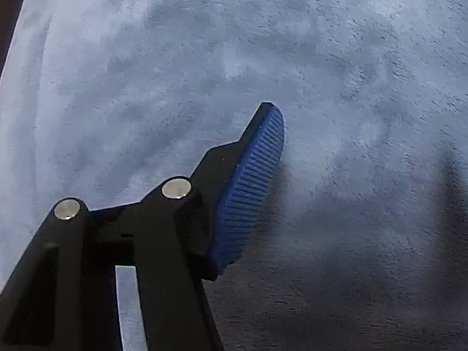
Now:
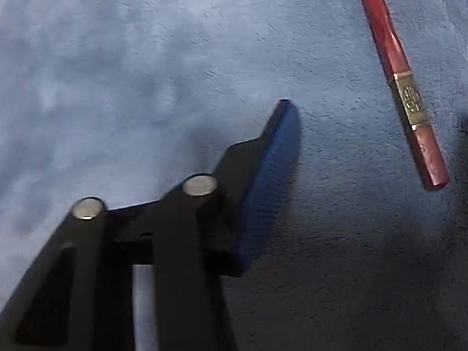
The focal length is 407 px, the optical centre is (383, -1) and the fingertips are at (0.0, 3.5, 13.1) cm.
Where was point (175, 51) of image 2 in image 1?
[365, 42]
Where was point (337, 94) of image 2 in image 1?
out of view
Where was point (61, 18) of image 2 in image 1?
[248, 1]
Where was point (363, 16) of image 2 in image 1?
out of view
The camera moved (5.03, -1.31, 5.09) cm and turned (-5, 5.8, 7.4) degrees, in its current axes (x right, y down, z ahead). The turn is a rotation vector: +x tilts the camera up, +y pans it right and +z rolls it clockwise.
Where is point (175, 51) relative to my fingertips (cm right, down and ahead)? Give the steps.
Same point in image 1: (365, 42)
Lens distortion: too large to triangulate
Depth by eye: about 13.4 cm
Right of the camera: about -7.6 cm
Down from the camera: about 1.9 cm
From the fingertips = (right, down, depth) - fingertips = (-7.6, 1.9, 13.4) - (0.0, 3.5, 13.1) = (-7.6, -1.6, 0.3) cm
Between the fingers? no
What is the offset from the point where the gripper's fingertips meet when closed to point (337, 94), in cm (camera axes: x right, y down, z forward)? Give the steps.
Same point in image 1: out of view, so can't triangulate
Depth by eye: about 13.3 cm
Right of the camera = (x - centre x) * depth / focal length = (337 - 383) * 13.3 / 407 = -1.5 cm
Down from the camera = (y - centre y) * depth / focal length = (94 - (-1)) * 13.3 / 407 = 3.1 cm
From the fingertips = (right, down, depth) - fingertips = (-1.5, 3.1, 13.3) - (0.0, 3.5, 13.1) = (-1.5, -0.4, 0.2) cm
Between the fingers? yes
